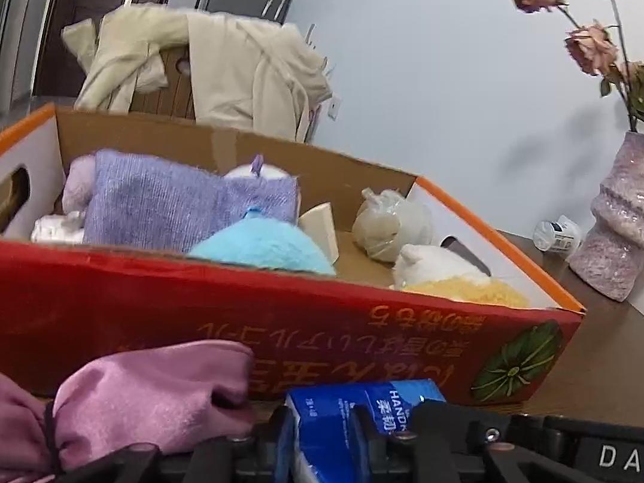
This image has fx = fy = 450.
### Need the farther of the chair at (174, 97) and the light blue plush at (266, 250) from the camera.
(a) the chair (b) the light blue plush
a

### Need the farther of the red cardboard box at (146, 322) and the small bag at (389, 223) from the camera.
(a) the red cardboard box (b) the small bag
b

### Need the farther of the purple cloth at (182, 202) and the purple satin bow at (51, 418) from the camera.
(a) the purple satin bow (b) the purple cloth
b

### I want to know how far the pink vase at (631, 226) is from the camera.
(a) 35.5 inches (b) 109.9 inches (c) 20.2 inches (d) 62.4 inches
c

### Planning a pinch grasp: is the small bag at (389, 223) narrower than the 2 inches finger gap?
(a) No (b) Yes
a

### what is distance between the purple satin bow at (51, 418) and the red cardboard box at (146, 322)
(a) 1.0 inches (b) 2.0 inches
b

